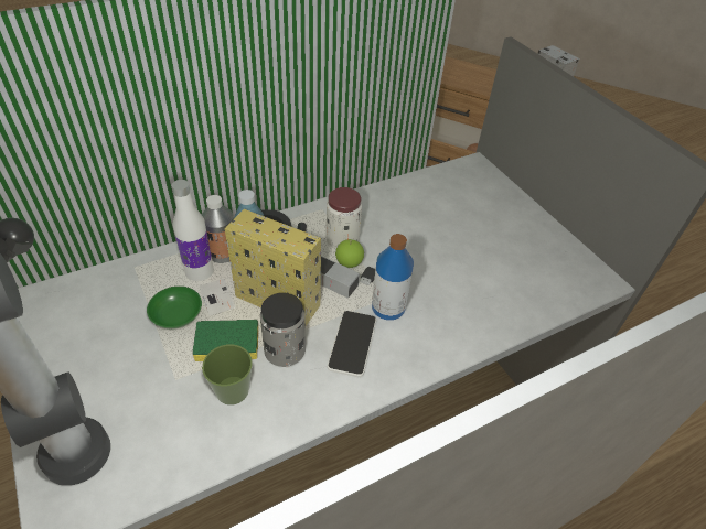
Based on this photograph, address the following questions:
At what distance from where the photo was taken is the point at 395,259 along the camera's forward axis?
1.005 metres

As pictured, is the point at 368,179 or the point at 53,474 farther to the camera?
the point at 368,179

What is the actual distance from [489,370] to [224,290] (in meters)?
0.979

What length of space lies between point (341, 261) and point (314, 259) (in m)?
0.182

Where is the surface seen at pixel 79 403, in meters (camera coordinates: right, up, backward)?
(-0.396, -0.202, -0.802)

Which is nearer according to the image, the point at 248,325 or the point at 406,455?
the point at 406,455

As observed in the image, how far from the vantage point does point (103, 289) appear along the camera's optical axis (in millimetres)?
1129

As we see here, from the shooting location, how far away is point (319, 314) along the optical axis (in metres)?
1.110

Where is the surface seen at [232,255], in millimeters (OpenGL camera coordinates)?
(-227, 18, -1038)

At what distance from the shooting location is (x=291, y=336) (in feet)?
3.135

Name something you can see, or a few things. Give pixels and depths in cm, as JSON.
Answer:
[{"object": "box", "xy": [274, 261], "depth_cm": 99.2}, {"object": "bowl", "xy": [174, 306], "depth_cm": 110.1}, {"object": "sponge", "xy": [225, 335], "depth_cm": 103.0}, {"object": "bottle", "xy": [216, 228], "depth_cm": 112.1}]

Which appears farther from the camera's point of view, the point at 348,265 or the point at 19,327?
the point at 348,265

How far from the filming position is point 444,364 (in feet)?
3.423

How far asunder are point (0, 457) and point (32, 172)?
812 mm

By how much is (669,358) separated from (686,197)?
17.62 inches

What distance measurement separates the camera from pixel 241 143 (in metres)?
1.437

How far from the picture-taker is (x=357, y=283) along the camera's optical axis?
3.806 feet

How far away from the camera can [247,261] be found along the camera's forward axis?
1029 millimetres
